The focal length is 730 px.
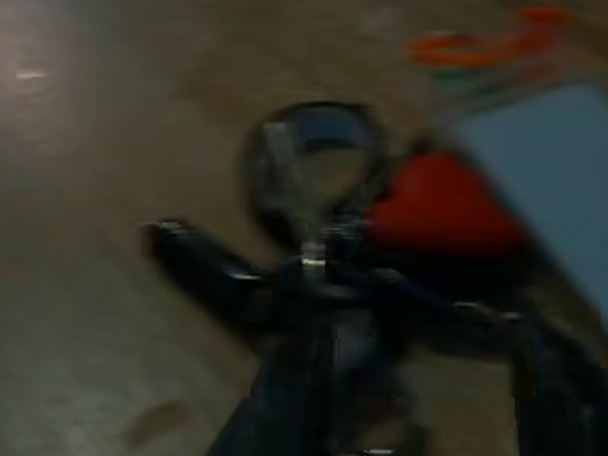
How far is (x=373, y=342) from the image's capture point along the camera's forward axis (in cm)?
18.3

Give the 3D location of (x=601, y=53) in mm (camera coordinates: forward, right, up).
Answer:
(280, 115, 67)

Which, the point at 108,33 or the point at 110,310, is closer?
the point at 110,310

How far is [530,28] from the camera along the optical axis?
0.834ft

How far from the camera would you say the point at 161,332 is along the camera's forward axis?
205mm

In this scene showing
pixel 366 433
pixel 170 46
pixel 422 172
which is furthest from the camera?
pixel 170 46

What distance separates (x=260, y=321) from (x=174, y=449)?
1.49 inches

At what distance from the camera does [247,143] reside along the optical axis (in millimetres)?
238

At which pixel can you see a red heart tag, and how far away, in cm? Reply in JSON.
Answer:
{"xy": [440, 214], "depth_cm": 20.3}

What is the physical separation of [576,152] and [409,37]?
0.325ft

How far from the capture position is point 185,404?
7.45 inches

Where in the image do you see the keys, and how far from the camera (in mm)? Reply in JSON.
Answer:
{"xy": [314, 243], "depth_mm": 194}

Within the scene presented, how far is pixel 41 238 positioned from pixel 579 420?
189 millimetres

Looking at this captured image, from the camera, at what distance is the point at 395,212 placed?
0.20 m

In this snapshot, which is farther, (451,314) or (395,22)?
(395,22)

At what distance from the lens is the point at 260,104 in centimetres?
27.0

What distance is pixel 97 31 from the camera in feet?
1.03

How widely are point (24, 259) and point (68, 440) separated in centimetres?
6.5

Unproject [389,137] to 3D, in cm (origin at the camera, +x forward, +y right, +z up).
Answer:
(25.2, 2.9, 3.0)
